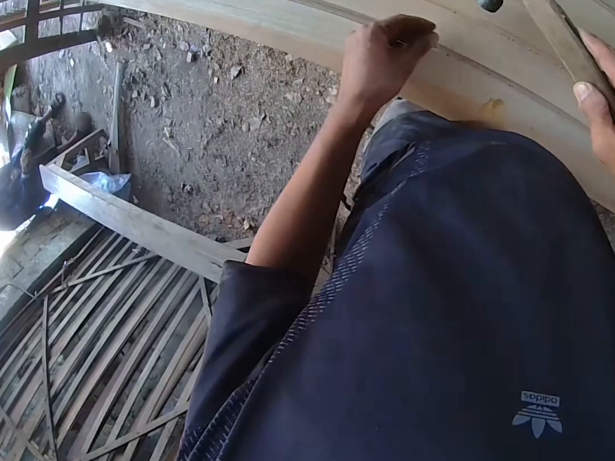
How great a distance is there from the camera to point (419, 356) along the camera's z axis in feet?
0.561

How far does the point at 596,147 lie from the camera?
203mm

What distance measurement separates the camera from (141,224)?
145.0 centimetres

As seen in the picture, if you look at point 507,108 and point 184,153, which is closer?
point 507,108

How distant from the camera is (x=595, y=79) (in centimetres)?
20.1

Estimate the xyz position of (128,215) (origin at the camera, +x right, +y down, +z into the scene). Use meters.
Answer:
(-0.842, -0.057, 1.463)

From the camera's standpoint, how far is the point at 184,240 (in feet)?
4.410

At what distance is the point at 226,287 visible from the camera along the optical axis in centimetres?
32.7

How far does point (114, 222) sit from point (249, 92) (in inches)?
35.65

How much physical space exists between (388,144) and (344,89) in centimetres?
12.0

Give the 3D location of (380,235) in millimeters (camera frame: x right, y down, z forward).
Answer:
(58, 4, 271)

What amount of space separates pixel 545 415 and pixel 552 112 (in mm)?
379

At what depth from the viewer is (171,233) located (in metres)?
1.374

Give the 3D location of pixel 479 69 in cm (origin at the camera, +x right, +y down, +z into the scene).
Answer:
(20.9, -20.7, 36.8)

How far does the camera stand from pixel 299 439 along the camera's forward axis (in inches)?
6.45

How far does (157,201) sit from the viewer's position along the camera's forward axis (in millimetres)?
2106

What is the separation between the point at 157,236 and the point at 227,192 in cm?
51.0

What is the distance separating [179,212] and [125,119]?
0.687 metres

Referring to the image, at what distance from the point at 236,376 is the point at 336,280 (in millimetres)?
111
